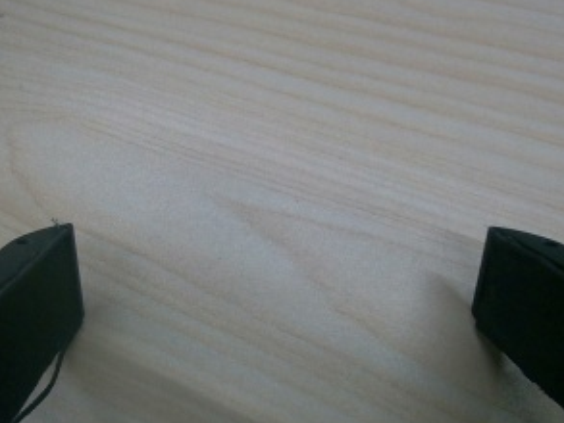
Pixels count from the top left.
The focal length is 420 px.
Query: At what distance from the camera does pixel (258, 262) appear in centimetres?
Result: ~10.4 cm
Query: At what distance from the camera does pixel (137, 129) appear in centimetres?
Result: ~11.9 cm
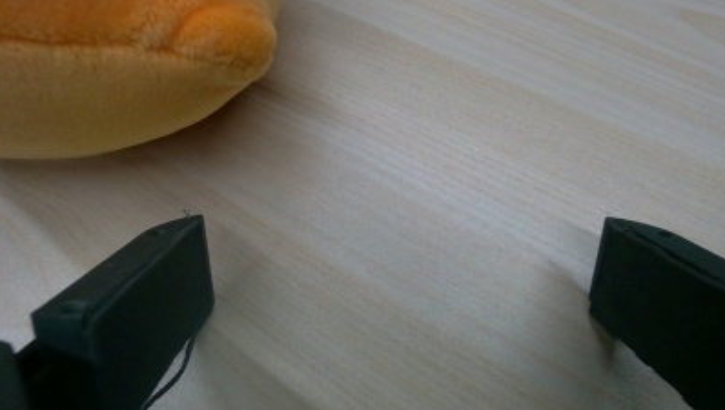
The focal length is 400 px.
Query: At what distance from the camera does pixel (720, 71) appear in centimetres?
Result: ~13.1 cm
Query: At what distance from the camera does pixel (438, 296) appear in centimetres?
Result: ~9.8 cm
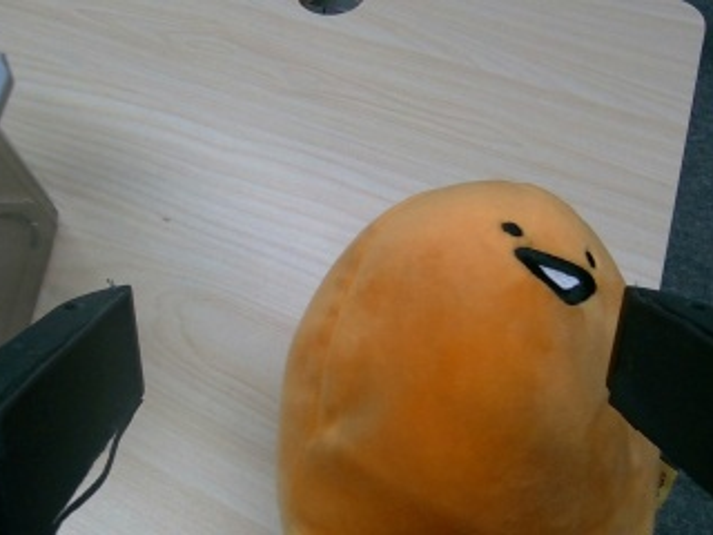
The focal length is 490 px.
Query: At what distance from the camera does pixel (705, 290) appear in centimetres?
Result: ~95.6 cm
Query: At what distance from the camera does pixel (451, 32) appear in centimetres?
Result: ~33.7 cm
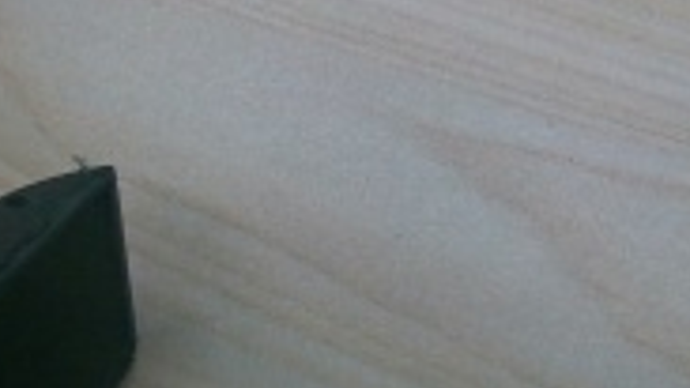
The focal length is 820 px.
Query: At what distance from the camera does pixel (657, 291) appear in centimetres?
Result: ~9.8 cm
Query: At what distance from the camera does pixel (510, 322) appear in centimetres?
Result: ~9.8 cm
